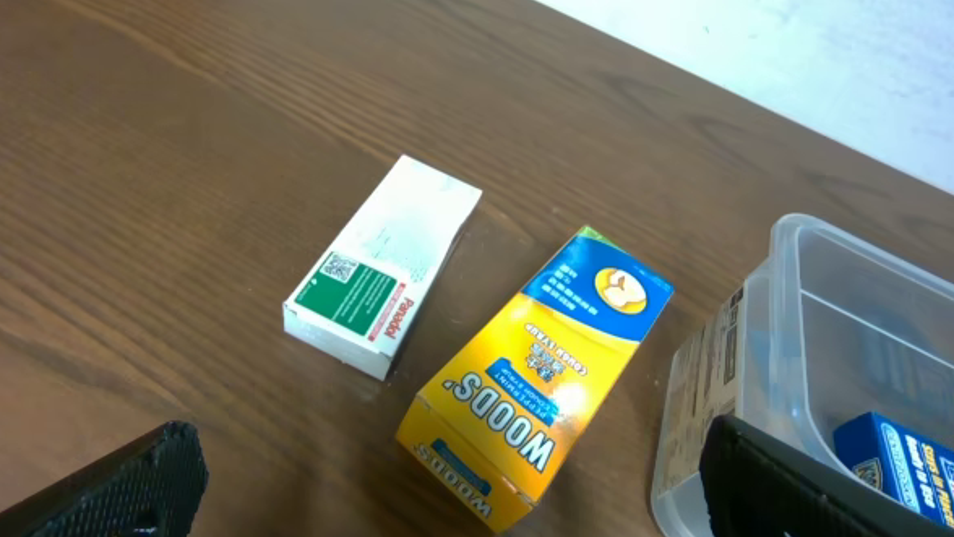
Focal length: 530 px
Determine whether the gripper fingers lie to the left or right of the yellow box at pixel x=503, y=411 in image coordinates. left
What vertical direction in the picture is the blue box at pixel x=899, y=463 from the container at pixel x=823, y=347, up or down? down
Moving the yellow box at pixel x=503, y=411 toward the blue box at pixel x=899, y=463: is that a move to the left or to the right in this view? right
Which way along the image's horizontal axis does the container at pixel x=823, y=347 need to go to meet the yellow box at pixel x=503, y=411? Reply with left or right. left
